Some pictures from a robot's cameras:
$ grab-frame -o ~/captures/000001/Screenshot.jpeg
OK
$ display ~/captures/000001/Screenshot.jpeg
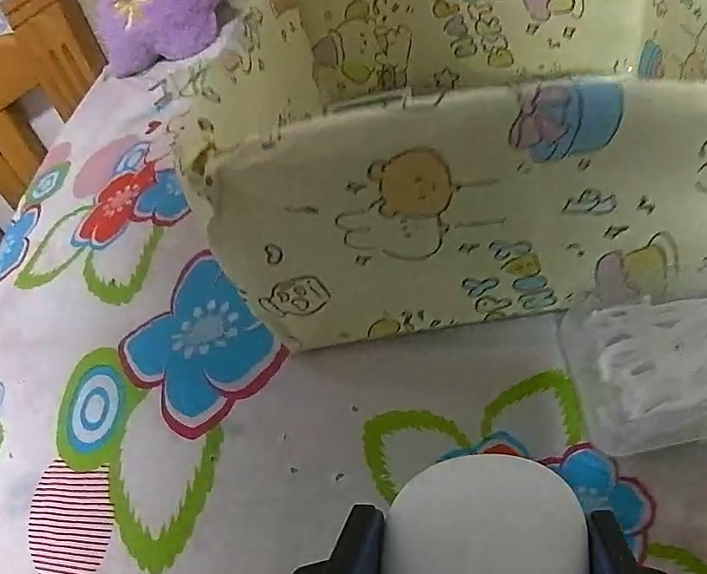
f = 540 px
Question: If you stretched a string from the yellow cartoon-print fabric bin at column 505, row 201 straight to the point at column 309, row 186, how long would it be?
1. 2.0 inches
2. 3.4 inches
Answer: 1. 2.0 inches

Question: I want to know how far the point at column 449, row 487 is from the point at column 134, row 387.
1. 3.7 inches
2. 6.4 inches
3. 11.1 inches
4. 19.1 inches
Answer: 2. 6.4 inches

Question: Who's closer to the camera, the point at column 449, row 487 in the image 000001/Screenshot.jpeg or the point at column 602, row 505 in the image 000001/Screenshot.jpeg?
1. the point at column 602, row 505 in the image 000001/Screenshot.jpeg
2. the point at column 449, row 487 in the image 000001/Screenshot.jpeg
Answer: 2. the point at column 449, row 487 in the image 000001/Screenshot.jpeg

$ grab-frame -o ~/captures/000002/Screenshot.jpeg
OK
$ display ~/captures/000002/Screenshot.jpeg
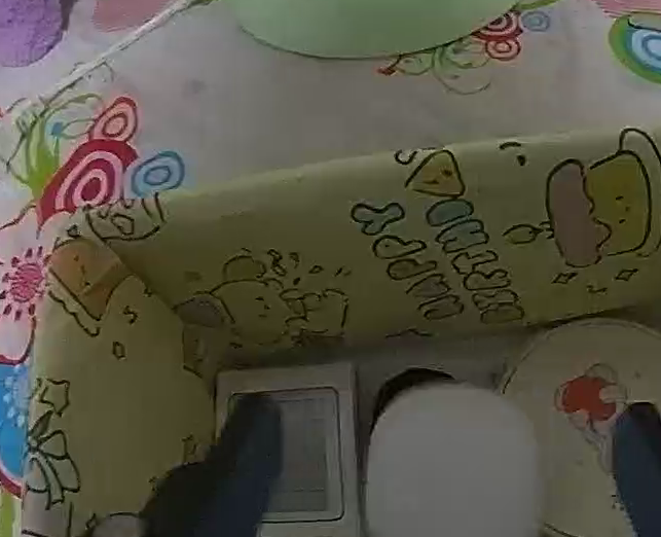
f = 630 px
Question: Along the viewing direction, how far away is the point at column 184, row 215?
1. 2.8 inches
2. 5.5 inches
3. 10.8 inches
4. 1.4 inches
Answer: 2. 5.5 inches

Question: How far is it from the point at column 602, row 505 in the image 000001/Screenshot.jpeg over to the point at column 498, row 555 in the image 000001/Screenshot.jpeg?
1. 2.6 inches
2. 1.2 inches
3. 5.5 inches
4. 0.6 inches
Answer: 1. 2.6 inches

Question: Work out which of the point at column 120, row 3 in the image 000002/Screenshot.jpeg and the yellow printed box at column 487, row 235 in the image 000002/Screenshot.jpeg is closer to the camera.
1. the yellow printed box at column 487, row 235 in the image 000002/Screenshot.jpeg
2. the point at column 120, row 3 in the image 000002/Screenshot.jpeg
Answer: 1. the yellow printed box at column 487, row 235 in the image 000002/Screenshot.jpeg

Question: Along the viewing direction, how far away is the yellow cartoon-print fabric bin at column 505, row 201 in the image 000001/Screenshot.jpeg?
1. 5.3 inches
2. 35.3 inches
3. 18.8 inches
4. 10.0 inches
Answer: 1. 5.3 inches

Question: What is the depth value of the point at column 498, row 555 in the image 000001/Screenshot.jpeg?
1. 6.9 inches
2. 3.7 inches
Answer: 2. 3.7 inches

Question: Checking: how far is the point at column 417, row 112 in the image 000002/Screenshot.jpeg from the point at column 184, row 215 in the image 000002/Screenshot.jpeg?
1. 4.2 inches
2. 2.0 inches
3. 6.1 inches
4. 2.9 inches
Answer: 3. 6.1 inches

